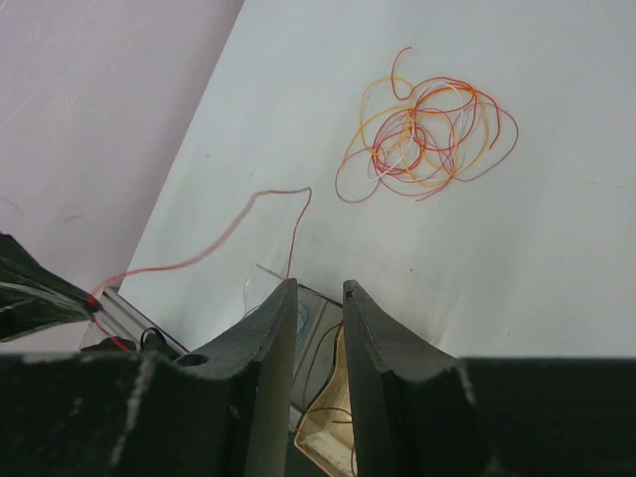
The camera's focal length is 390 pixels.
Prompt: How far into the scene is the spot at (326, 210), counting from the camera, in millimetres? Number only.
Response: 558

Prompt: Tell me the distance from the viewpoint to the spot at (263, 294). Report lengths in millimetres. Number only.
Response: 580

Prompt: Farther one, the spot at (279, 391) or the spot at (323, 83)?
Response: spot at (323, 83)

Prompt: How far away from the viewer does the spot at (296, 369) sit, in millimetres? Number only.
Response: 513

